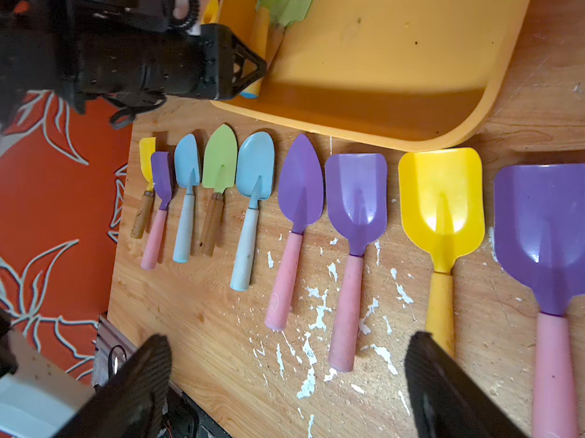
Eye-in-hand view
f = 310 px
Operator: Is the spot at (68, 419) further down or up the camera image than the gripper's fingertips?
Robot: In the camera image, the spot at (68, 419) appears further down.
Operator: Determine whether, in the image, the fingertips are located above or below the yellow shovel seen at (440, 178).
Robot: In the image, the fingertips are below the yellow shovel seen at (440, 178).
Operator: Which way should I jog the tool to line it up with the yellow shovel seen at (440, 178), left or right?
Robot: From what I can see, right.
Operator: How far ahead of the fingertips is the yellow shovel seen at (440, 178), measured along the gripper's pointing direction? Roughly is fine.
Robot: Approx. 7 inches.
